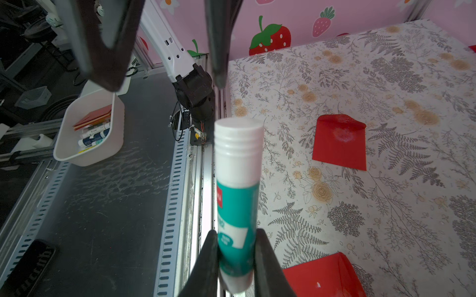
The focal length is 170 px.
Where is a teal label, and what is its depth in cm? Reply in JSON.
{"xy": [237, 201], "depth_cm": 6.8}
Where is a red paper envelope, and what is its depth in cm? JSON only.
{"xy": [339, 140], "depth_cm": 38.9}
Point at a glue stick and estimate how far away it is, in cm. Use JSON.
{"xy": [238, 133], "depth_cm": 6.1}
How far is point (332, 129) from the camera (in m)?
0.40
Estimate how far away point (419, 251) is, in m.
0.27
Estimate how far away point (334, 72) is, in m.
0.50
